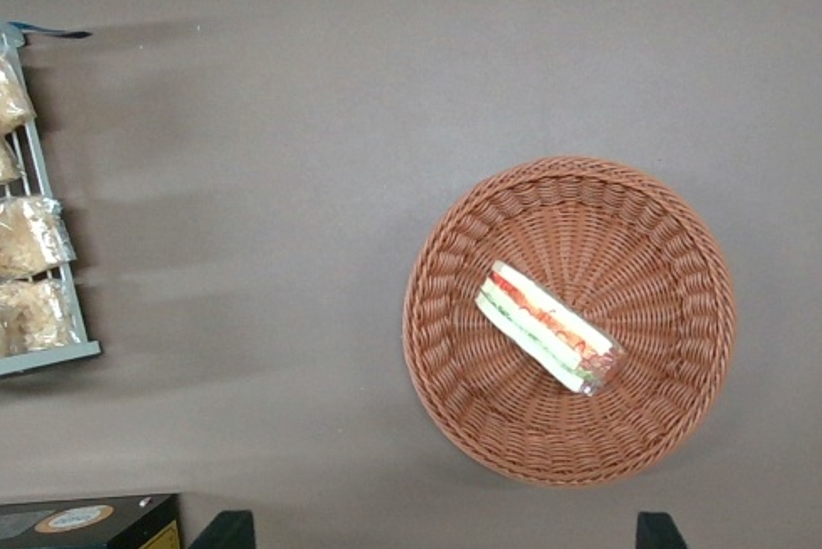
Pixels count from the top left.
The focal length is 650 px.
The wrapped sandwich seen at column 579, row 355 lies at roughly 51 centimetres from the camera.
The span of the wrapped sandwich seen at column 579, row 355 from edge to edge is 5 centimetres.
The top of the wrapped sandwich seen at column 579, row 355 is 12 centimetres above the work surface.
